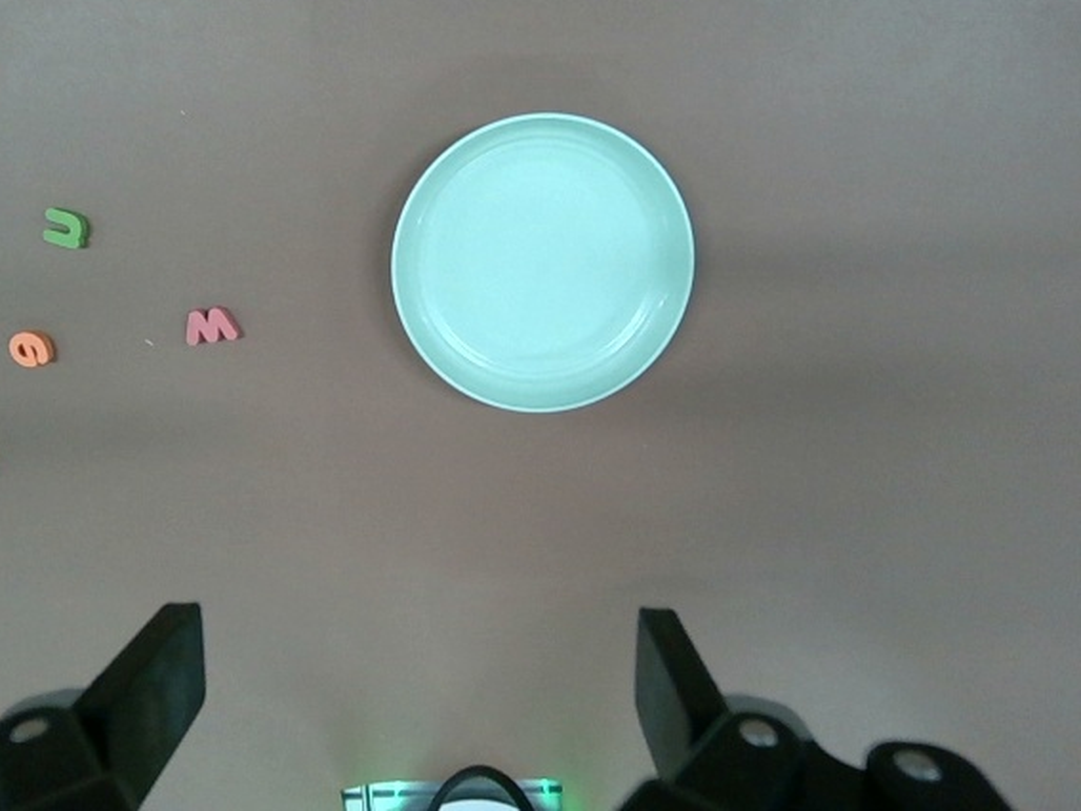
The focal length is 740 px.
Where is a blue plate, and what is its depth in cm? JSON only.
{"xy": [544, 256], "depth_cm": 50.0}
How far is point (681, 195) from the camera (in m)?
0.494
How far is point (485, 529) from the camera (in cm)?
57.4
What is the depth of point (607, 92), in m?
0.472
